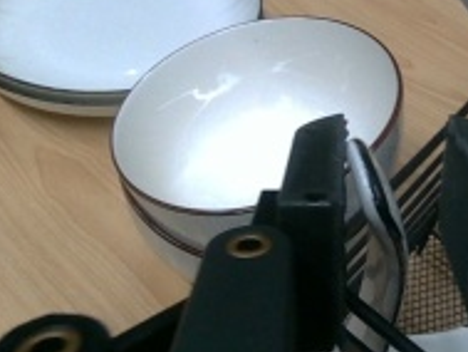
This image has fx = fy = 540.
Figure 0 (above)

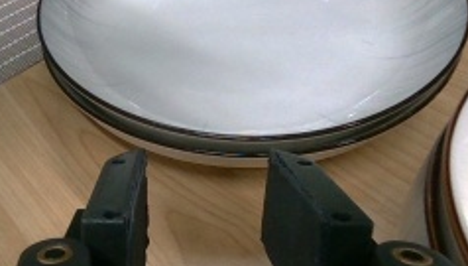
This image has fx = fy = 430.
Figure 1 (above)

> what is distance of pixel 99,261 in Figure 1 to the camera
Approx. 7.0 centimeters.
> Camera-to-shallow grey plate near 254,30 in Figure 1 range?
Approx. 22.0 centimeters.
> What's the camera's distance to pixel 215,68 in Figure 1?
Approx. 20.4 centimeters.
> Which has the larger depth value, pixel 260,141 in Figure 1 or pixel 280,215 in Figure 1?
Pixel 260,141 in Figure 1.
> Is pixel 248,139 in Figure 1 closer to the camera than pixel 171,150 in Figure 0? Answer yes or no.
Yes.
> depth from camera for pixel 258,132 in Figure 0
Approx. 25.1 centimeters.
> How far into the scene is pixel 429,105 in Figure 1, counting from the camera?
Approx. 20.4 centimeters.
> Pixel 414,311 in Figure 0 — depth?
Approx. 24.9 centimeters.
